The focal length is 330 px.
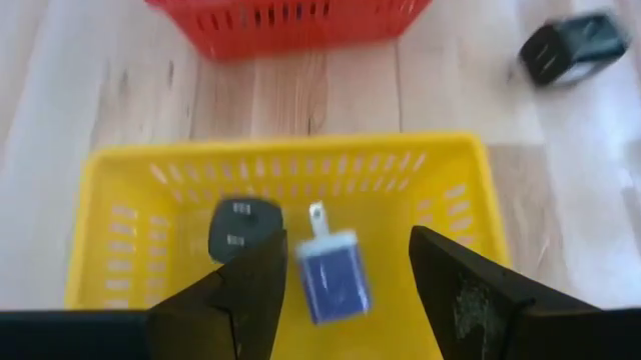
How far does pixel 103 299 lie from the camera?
0.367ft

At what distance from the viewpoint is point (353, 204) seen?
17.6cm

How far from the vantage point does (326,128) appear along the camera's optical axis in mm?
190

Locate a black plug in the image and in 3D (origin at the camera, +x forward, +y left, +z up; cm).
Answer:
(238, 226), at (13.1, 3.4, -1.8)

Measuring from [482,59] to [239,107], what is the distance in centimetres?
16.0

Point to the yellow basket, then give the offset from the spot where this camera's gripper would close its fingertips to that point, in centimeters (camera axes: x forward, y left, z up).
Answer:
(130, 170), offset (1.8, 8.6, 2.4)

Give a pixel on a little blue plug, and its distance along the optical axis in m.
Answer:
(333, 272), 0.136 m

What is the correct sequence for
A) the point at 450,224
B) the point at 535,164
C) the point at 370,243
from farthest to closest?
the point at 535,164
the point at 370,243
the point at 450,224

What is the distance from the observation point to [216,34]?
16.8cm

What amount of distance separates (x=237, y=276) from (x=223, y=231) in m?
0.064

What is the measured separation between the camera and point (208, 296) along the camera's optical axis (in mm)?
61

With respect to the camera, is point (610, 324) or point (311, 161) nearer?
point (610, 324)

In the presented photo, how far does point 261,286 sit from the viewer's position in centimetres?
7.4

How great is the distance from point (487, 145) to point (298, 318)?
14.7cm

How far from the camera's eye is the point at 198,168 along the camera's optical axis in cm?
13.3

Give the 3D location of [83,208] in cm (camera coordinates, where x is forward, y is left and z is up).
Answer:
(10.9, 8.1, -0.9)

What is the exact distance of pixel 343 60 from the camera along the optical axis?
205mm

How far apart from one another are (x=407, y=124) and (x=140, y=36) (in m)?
0.173

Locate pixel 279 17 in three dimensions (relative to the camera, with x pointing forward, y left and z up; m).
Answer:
(0.165, 0.022, 0.085)

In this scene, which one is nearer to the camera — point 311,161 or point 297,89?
point 311,161
